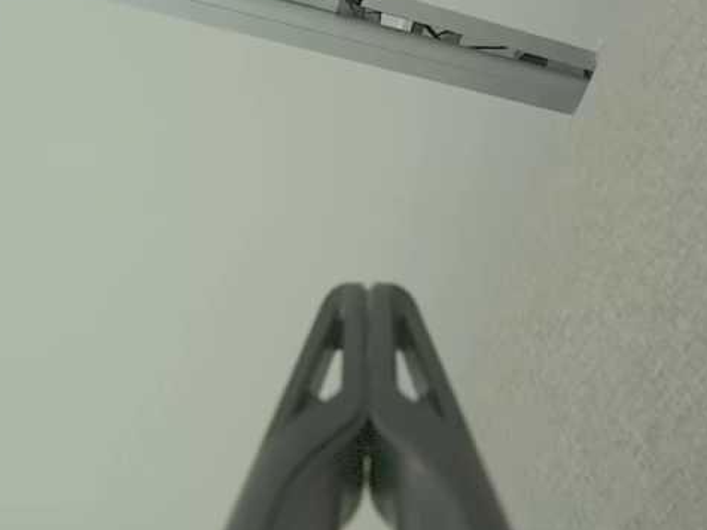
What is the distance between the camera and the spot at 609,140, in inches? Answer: Estimated at 13.6 inches.
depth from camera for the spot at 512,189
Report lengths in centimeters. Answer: Close to 75.4 centimeters.
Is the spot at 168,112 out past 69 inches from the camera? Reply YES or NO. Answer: NO
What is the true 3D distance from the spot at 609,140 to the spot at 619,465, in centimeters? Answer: Somewhere around 15.7 centimeters.
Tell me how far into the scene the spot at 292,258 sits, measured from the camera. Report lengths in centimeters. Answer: Its depth is about 80.1 centimeters.
